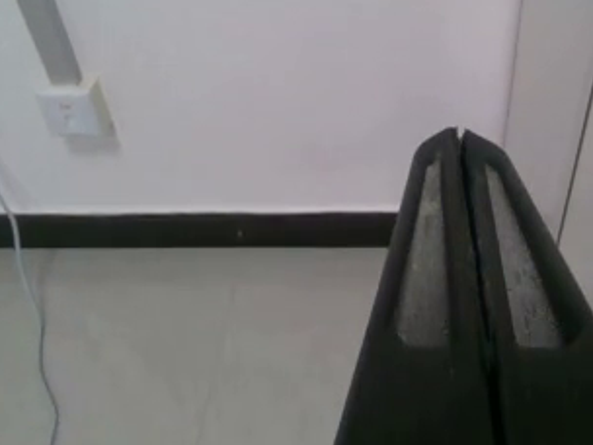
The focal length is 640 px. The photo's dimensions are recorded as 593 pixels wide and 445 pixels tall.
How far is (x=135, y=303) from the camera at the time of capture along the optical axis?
2.895ft

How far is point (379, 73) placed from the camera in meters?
0.723

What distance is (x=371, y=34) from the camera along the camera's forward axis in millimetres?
691

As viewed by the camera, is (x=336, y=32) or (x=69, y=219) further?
(x=69, y=219)

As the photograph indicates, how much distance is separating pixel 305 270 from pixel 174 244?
0.611ft

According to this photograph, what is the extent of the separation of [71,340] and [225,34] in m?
0.434

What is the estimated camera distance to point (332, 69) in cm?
72.7

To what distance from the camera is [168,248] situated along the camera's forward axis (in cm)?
93.4

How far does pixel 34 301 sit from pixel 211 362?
26.2 centimetres

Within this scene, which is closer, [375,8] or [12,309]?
[375,8]

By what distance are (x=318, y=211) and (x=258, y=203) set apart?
8.2 cm

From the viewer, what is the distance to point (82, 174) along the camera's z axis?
869 mm

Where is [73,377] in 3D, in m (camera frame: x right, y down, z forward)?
(-0.265, 0.185, 0.826)

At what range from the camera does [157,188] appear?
2.863ft

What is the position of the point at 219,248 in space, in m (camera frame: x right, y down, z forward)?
(-0.106, 0.036, 0.926)

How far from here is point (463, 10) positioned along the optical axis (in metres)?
0.658

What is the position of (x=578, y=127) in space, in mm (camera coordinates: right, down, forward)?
(220, -74, 467)

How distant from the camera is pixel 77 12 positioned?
2.345 ft

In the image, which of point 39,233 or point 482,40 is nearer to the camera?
point 482,40

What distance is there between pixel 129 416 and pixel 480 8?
612 millimetres

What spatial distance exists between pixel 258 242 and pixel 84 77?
0.307 metres
